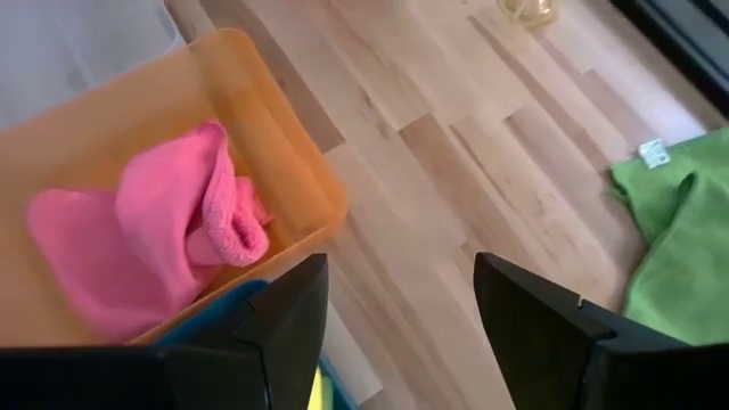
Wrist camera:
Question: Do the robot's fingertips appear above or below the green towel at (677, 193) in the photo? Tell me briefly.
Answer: In the photo, the robot's fingertips are below the green towel at (677, 193).

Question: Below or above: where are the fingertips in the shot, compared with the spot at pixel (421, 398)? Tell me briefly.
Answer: In the shot, the fingertips are above the spot at pixel (421, 398).

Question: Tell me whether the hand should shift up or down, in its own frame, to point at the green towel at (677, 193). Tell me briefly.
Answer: The gripper should go down.

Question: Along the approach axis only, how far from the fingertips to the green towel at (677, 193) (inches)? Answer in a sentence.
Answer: In the pointing direction, the distance still to close between the jaws and the green towel at (677, 193) is 8.1 in.

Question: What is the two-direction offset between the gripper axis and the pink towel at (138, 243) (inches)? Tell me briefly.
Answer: Move 6.5 in left and 2.0 in down.

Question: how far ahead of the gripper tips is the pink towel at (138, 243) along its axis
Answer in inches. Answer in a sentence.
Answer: The along-axis distance from the fingertips to the pink towel at (138, 243) works out to 4.8 in.

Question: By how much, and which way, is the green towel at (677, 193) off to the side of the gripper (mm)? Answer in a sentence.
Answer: The left-right offset of the green towel at (677, 193) with respect to the end effector is 254 mm right.

